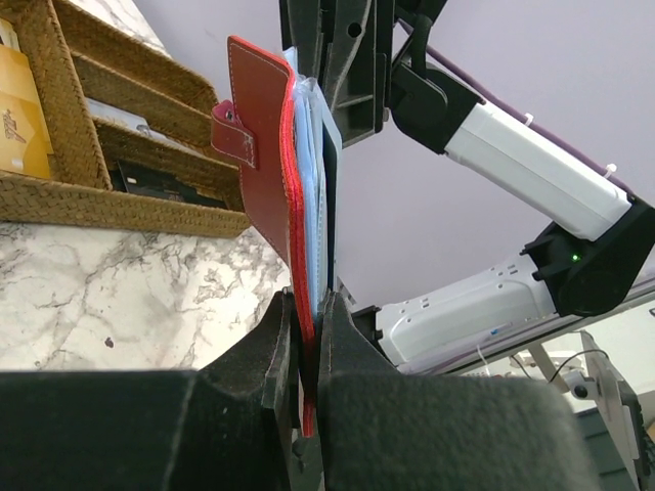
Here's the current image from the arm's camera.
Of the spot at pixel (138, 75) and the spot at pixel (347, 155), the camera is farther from the spot at pixel (347, 155).
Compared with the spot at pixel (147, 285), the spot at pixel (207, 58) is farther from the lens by 30 centimetres.
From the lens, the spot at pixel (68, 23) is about 45 centimetres away.
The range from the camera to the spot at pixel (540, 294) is 42 centimetres.
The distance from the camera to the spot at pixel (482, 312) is 45 centimetres.
